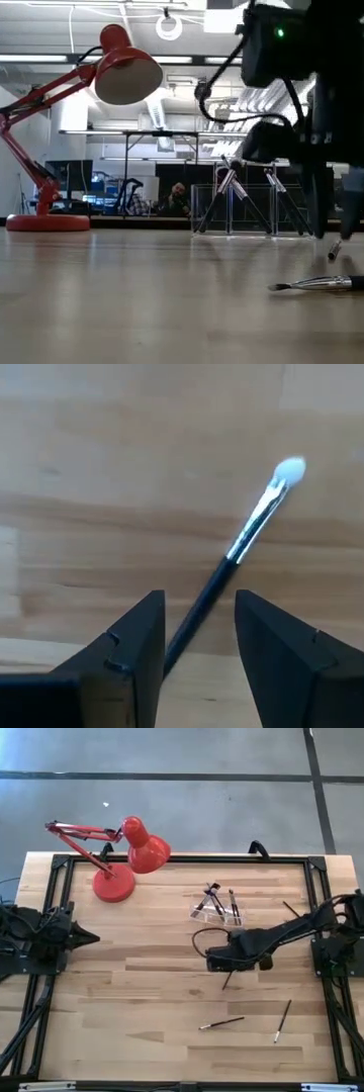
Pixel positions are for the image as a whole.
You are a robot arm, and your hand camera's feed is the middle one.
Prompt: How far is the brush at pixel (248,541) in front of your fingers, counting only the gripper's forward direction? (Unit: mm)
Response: 11 mm

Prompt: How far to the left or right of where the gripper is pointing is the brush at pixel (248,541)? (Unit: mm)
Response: right by 15 mm

